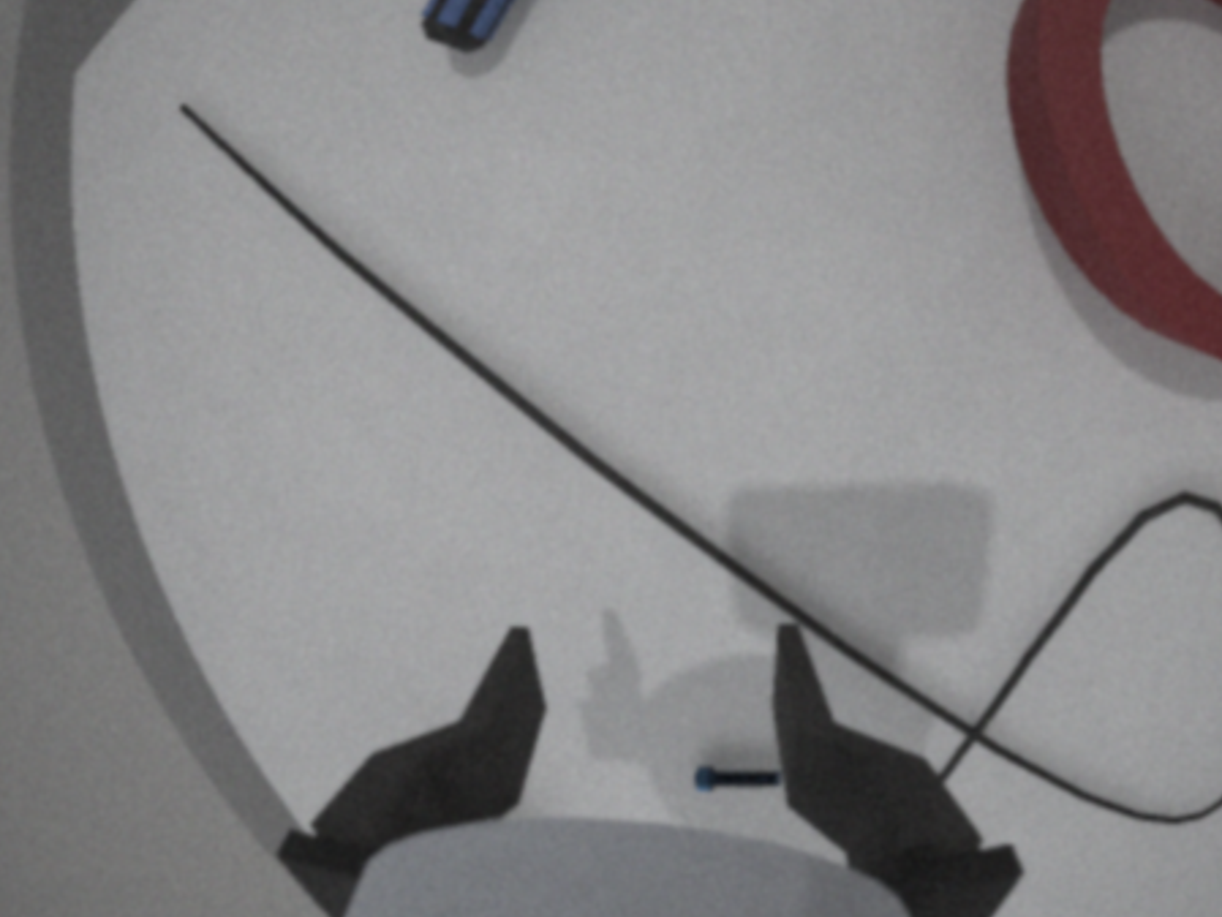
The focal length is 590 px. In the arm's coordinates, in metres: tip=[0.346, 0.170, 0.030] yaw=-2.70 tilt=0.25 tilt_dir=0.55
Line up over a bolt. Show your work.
Bolt: pixel (733, 776)
Going straight down, the gripper lands at: (703, 565)
Offset right in the image ≈ 0.011 m
Offset up in the image ≈ -0.078 m
Image right, in the arm's axes = (cos(yaw), sin(yaw)) = (cos(-2.70), sin(-2.70)) = (-0.904, -0.427)
Image up, in the arm's axes = (-sin(yaw), cos(yaw)) = (0.427, -0.904)
Move = offset right · image right + offset up · image up = 0.011 · (-0.904, -0.427) + (-0.078) · (0.427, -0.904) = (-0.043, 0.066) m
Target = tip + move = (0.346, 0.170) + (-0.043, 0.066) = (0.303, 0.236) m
Distance to move = √((-0.043)² + 0.066²) = 0.079 m
Lined up before moving (within 0.02 m)? 0.079 ≥ 0.02, so no
